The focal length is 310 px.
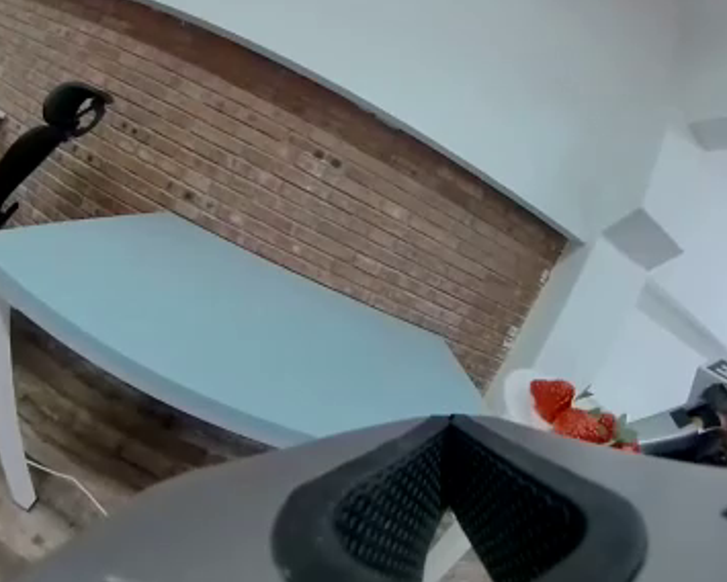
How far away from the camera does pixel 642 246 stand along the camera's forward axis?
3.301ft

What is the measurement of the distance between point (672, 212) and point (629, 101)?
1.923 ft

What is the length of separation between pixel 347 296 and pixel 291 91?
0.829 metres

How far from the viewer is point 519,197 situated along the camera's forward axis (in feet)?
3.528

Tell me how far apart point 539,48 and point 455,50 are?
384 mm

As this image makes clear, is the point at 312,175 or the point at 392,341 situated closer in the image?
the point at 392,341

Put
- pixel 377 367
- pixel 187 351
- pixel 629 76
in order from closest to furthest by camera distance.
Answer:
pixel 187 351 < pixel 377 367 < pixel 629 76

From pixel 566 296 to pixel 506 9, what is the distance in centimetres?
125.8

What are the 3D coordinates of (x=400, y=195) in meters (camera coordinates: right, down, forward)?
(0.136, -0.377, 1.185)

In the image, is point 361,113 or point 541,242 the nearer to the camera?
point 361,113

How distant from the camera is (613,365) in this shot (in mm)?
1290

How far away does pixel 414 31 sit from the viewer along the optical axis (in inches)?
35.37

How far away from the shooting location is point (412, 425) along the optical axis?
0.103 m

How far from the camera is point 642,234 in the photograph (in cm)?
95.3

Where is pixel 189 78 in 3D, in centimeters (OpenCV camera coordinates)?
(-73.0, -79.8, 104.5)

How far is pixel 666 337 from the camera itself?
1280mm

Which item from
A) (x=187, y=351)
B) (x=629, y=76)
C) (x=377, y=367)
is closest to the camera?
(x=187, y=351)

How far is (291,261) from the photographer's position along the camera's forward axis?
4.043ft

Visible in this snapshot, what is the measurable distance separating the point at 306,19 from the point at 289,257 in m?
0.873

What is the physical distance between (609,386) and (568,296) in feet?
2.336

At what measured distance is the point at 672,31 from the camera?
0.807 m

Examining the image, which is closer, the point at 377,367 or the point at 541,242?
the point at 377,367

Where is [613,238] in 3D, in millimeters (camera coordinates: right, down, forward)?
(1074, -222, 1045)
